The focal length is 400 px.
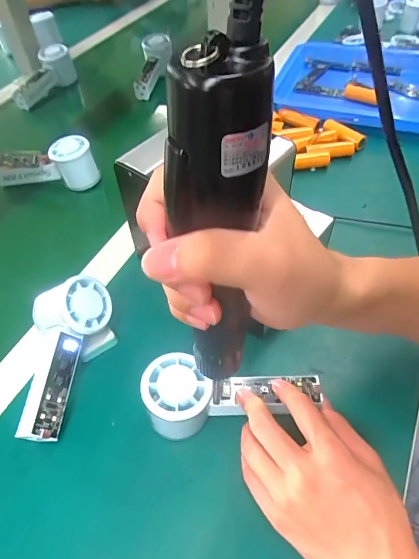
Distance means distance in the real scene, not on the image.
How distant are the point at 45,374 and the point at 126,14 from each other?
1208mm

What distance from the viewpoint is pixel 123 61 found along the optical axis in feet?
4.706

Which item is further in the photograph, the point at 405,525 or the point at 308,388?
the point at 308,388

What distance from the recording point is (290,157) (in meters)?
0.385

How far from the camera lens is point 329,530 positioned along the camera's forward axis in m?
0.257

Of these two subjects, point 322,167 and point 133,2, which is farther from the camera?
point 133,2

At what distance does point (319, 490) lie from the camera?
25.8 centimetres

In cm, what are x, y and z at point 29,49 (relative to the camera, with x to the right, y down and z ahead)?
(-34.3, -43.8, 75.9)

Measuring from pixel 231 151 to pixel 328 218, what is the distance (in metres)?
0.291

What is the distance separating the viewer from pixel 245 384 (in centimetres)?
34.1

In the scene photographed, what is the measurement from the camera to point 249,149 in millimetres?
142

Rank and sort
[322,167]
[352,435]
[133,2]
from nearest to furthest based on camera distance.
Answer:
[352,435] → [322,167] → [133,2]

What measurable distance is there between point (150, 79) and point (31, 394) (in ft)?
2.009

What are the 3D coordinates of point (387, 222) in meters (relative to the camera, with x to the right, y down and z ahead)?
(0.226, -0.072, 0.500)

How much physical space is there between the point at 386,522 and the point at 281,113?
581 millimetres

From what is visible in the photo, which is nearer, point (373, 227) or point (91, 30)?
point (373, 227)

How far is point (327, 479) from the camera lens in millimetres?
259

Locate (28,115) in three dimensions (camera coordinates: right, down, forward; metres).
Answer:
(-0.342, -0.310, 0.754)

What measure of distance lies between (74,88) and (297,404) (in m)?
0.835

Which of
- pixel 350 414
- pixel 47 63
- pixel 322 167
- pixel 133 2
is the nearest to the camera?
pixel 350 414

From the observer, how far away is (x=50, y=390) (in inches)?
13.80

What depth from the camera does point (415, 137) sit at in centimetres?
64.5

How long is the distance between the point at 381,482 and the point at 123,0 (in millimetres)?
1356
